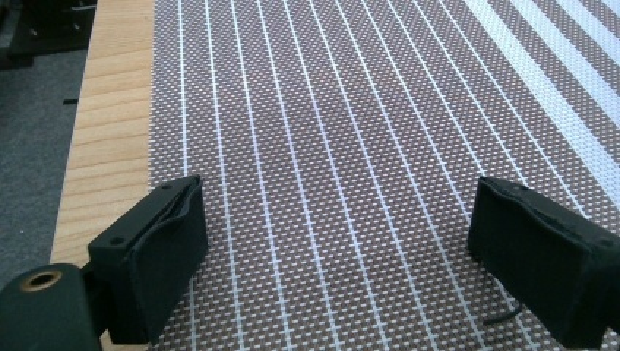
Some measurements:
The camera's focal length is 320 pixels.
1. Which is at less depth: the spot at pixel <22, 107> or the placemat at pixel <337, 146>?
The placemat at pixel <337, 146>.
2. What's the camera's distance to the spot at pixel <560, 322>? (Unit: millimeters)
Approx. 63 millimeters.
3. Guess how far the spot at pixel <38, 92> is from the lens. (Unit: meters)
Approx. 0.992 meters.
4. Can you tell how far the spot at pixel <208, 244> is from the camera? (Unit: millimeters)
Approx. 99 millimeters.
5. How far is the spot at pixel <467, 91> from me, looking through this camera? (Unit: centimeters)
Approx. 12.9 centimeters.
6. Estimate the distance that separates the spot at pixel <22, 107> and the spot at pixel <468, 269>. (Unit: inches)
Approx. 50.9 inches.
